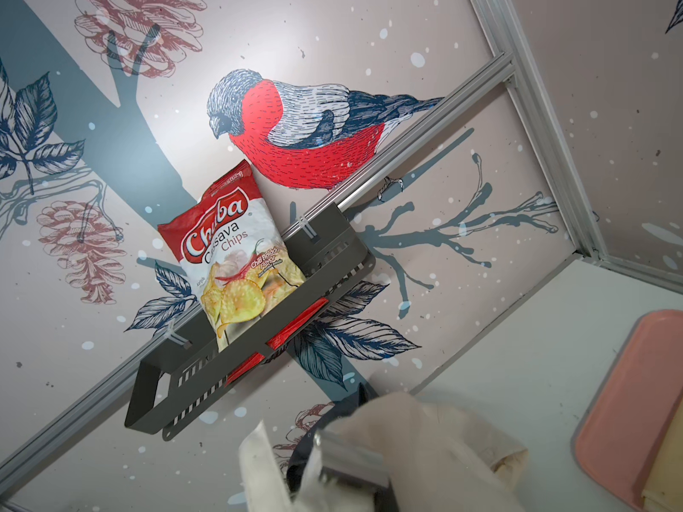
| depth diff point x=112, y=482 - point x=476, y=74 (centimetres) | 14.8 |
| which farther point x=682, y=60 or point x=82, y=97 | point x=82, y=97 |
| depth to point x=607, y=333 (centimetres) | 43.6 |
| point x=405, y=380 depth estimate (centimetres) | 66.3 |
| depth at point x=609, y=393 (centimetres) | 37.5 |
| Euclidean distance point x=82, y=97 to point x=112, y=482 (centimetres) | 66.5 |
